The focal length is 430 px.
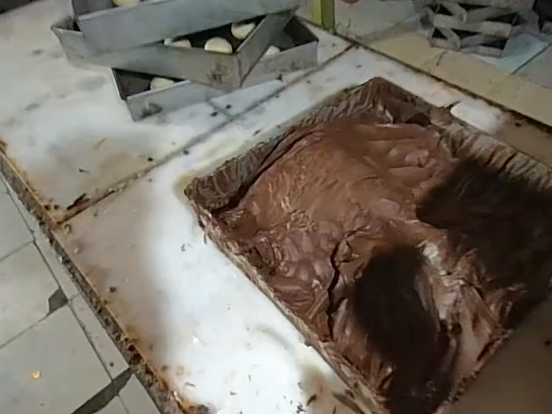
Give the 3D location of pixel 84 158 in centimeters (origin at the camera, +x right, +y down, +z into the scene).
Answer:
(-34.6, -8.7, 78.5)

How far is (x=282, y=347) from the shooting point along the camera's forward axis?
523mm

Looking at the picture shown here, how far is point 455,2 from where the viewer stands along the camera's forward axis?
2.107 metres

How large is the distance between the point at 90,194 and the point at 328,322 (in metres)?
0.443

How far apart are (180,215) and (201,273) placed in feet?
0.373

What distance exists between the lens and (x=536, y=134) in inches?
28.15

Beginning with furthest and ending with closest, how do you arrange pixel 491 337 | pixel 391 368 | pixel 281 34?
1. pixel 281 34
2. pixel 391 368
3. pixel 491 337

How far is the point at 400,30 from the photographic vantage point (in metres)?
2.469

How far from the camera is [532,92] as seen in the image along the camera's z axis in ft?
6.732

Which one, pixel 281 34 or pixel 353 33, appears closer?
pixel 281 34

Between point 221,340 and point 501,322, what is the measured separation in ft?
1.047

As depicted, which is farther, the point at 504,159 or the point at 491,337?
the point at 504,159

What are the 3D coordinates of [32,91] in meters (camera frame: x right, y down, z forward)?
(-0.539, -0.255, 0.963)

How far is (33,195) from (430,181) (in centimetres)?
64.5

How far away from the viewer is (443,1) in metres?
2.156

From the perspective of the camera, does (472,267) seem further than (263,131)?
No

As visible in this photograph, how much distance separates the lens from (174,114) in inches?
33.06

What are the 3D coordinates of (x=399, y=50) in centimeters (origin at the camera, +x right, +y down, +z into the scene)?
(69.5, -88.3, 240.0)

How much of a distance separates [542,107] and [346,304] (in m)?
2.063

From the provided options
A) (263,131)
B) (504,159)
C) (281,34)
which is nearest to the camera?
(504,159)

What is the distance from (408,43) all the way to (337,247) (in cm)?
220.8

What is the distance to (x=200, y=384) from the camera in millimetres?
507

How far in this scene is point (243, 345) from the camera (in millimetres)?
530
